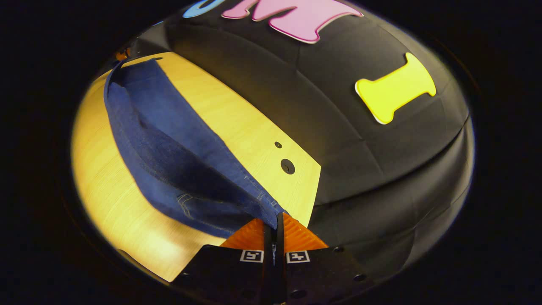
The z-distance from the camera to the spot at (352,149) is 409 millimeters.
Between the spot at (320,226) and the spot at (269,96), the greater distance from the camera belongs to the spot at (320,226).
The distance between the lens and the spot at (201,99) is 348 millimeters.
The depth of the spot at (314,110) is 380 millimeters.
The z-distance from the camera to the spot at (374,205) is 395 millimeters.
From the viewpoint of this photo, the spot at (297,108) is 403 millimeters away.
